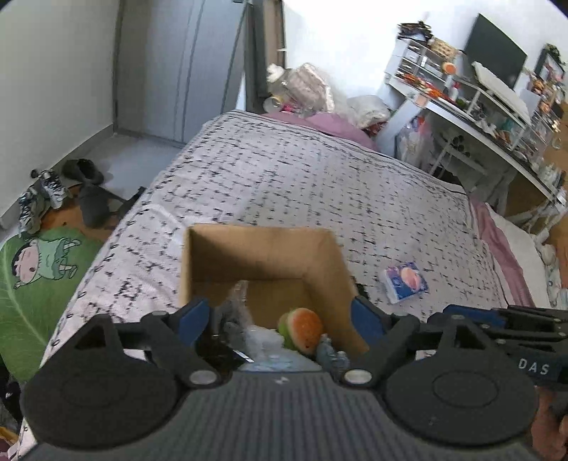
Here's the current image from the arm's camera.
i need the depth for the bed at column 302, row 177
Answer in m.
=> 0.523 m
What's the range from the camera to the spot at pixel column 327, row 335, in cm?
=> 27.6 cm
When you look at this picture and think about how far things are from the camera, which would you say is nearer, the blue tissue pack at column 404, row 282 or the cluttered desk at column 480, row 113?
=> The blue tissue pack
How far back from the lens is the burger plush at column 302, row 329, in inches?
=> 10.2 in
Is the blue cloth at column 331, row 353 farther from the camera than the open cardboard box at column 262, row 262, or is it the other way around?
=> The open cardboard box
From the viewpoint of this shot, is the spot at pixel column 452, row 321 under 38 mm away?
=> No
